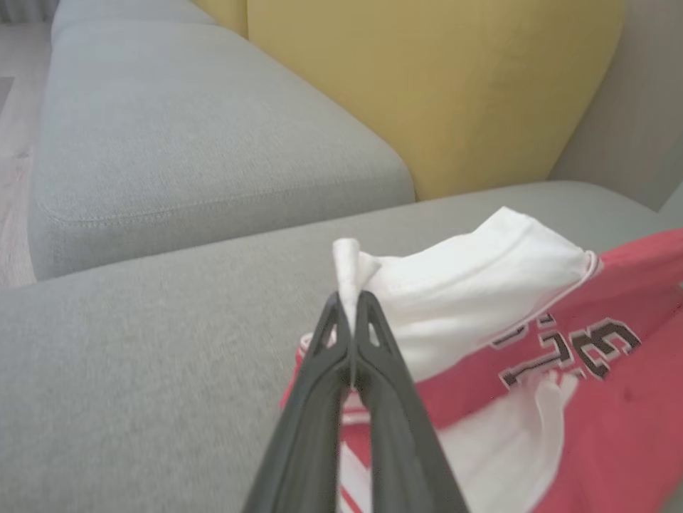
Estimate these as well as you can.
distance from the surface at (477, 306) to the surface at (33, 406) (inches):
10
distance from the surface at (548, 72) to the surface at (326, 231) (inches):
17
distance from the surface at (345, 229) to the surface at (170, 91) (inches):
18
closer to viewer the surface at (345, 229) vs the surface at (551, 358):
surface at (551, 358)
